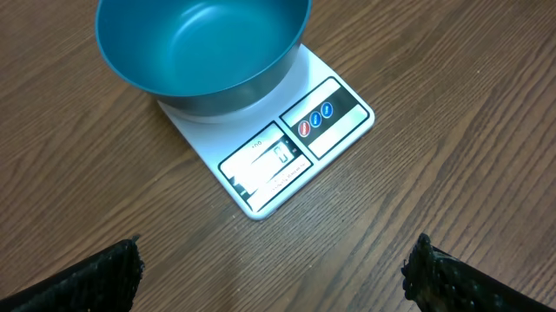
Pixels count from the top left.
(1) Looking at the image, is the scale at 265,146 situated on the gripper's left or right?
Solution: left
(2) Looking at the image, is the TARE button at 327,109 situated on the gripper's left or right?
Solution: right
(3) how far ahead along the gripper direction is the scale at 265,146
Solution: 16.4 cm
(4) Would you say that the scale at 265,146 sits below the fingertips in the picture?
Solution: no
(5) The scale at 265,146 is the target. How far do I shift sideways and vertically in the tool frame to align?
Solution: left 1.2 cm and down 3.2 cm
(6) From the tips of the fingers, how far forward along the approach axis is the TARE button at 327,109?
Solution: 18.8 cm
